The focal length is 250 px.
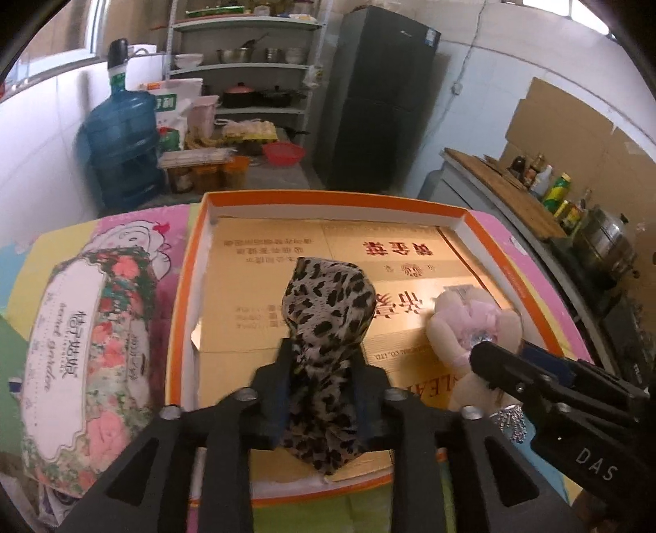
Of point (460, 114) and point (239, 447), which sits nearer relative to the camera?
point (239, 447)

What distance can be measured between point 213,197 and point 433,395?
9.20 inches

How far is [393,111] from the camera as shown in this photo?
4.788 ft

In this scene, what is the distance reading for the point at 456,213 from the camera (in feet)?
0.909

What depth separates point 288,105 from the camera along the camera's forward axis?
1485 mm

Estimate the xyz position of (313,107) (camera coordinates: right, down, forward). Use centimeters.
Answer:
(-7.5, -137.9, 168.1)

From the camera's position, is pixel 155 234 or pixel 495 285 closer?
pixel 155 234

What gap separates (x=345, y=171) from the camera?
1.777 metres

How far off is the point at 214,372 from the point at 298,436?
0.216 feet

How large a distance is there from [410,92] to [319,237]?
1.819 metres

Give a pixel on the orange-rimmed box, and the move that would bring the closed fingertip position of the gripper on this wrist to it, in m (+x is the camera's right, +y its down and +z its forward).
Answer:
(328, 200), offset (0.005, -0.112, 0.104)

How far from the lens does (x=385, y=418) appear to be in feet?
0.232

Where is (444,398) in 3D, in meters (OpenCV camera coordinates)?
(0.081, 0.080, 0.143)

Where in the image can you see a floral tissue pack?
[82, 328]

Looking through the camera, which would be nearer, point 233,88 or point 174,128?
point 174,128

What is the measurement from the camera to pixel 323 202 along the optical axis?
0.235m

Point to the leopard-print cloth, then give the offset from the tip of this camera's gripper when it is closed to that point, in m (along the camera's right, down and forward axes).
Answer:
(328, 304), offset (0.003, -0.025, -0.022)

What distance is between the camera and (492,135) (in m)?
1.098

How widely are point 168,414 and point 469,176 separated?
1.052m

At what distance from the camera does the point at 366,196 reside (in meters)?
0.240
